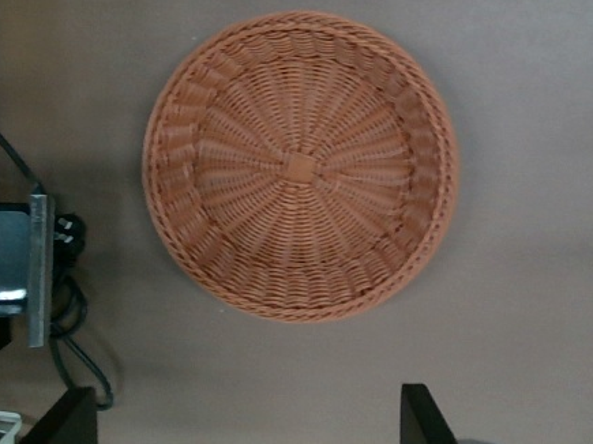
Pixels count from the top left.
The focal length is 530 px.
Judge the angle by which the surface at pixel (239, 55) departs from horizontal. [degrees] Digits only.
58
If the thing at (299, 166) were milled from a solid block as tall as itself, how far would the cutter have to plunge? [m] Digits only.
0.045
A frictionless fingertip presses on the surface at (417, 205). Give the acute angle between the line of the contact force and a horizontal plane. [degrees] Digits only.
35
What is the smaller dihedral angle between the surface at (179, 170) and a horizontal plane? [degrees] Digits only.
56
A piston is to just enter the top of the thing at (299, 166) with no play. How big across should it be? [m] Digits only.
0.272
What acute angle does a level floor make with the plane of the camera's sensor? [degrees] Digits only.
16
